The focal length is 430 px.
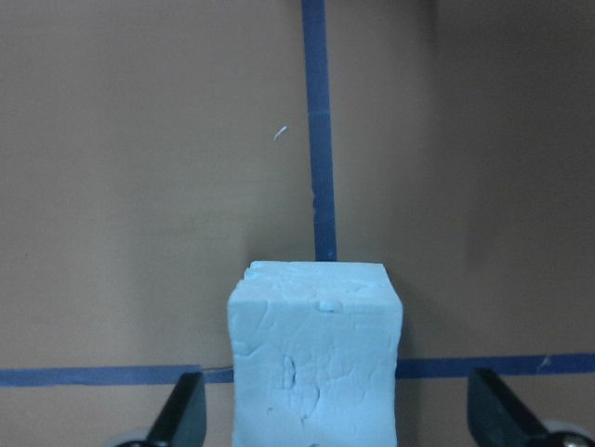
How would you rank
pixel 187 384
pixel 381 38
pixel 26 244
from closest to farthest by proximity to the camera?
pixel 187 384 → pixel 381 38 → pixel 26 244

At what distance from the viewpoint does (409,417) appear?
8.28 inches

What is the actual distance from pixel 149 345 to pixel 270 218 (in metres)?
0.088

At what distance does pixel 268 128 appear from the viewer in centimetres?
19.4

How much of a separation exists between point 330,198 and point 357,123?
3.5cm

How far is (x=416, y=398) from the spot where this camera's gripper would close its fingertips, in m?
0.070

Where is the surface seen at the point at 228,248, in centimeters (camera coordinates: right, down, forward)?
(-3.4, 1.1, 20.3)

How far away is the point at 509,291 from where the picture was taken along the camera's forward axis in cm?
19.8

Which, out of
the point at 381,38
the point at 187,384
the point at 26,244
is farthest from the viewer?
the point at 26,244

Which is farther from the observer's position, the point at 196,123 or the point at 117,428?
the point at 117,428

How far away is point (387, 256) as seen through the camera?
7.85 inches

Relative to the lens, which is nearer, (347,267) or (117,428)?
(347,267)

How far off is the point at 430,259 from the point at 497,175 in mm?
47

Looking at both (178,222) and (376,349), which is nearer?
(376,349)

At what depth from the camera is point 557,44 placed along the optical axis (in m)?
0.181

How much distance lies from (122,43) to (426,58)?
0.134m

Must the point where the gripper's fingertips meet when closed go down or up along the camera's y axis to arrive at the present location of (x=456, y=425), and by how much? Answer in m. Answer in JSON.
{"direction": "down", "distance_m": 0.040}

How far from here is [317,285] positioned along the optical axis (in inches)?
6.45

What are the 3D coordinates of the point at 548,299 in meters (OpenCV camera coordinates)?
(0.114, 0.034, 0.198)

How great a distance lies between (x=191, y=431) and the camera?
0.129 m

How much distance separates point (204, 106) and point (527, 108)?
0.141 meters

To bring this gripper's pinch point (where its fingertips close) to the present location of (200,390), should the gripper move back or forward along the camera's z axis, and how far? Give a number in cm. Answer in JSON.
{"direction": "back", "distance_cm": 2.0}

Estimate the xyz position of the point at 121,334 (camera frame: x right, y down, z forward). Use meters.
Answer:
(-0.088, 0.054, 0.213)

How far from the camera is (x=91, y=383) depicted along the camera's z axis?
0.715ft

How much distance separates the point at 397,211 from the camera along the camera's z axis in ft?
0.643

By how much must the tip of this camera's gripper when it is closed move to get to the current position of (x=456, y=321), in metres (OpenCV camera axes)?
(0.061, -0.012, 0.042)

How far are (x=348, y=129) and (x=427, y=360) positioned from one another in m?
0.115
